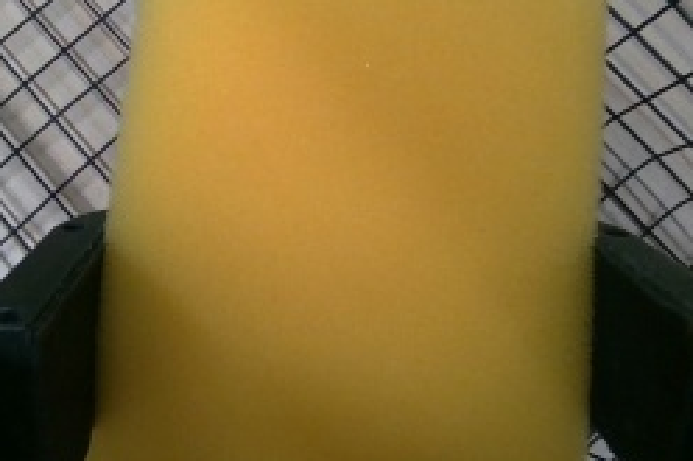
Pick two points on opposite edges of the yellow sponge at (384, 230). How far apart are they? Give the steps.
Actual size ≈ 6.6 cm
Edge pixels: (111, 219), (591, 240)
Apparent size = √((591 − 111)² + (240 − 219)²) = 480 px
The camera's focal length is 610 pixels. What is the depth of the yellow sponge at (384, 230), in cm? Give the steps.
Depth = focal length × actual size ÷ apparent size = 610 × 6.6 ÷ 480 = 8.4 cm
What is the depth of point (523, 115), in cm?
8.3
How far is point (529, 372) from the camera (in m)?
0.081
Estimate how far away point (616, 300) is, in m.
0.078
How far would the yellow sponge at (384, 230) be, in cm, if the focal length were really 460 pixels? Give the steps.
Depth = focal length × actual size ÷ apparent size = 460 × 6.6 ÷ 480 = 6.3 cm
